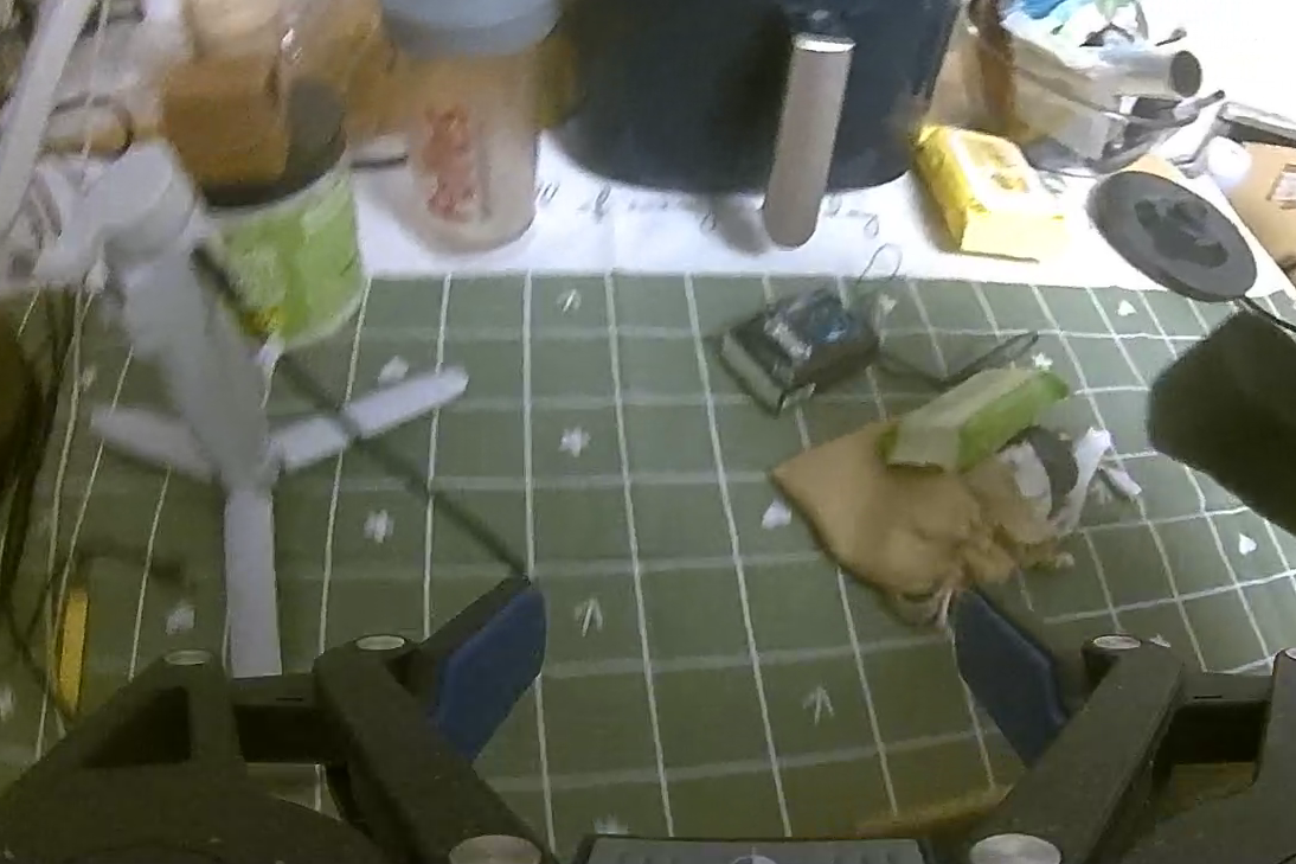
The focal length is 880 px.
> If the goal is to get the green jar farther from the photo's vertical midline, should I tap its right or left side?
right
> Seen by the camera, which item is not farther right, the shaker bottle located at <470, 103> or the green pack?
the shaker bottle
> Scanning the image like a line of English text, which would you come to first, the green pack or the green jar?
the green jar
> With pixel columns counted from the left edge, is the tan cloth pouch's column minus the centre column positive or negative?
positive
